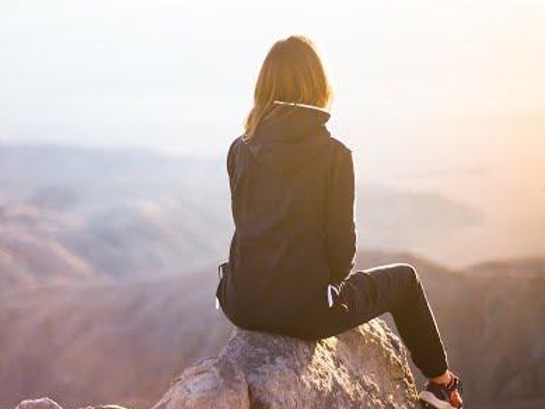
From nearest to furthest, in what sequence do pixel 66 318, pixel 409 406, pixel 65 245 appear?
1. pixel 409 406
2. pixel 66 318
3. pixel 65 245

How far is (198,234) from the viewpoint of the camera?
70.4 meters

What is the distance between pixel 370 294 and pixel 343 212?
594 mm

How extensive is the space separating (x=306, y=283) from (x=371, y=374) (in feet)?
3.45

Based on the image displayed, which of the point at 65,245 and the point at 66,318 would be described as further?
the point at 65,245

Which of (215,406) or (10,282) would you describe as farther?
(10,282)

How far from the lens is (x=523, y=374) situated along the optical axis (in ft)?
80.1

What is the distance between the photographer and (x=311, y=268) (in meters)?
4.04

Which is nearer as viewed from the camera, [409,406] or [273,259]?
[273,259]

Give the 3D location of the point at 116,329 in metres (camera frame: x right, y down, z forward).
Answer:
(-5.44, 4.38, 31.85)

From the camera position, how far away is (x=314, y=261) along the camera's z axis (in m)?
4.03

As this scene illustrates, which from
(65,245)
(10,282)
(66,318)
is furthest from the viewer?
(65,245)

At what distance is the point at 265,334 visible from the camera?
4.43 metres

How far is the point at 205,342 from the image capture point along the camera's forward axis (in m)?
29.3

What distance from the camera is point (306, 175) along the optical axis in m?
3.93

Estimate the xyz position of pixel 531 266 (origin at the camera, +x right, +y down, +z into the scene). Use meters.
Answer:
(7.81, 1.87, 28.22)

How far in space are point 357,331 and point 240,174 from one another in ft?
4.52

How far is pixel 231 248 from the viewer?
13.8ft

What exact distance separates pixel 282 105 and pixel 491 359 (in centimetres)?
2255

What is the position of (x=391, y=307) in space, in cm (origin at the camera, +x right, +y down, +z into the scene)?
(59, 51, 461)

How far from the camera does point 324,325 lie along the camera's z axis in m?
4.25

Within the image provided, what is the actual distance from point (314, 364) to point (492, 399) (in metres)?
20.6

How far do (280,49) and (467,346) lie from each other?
22.7 m
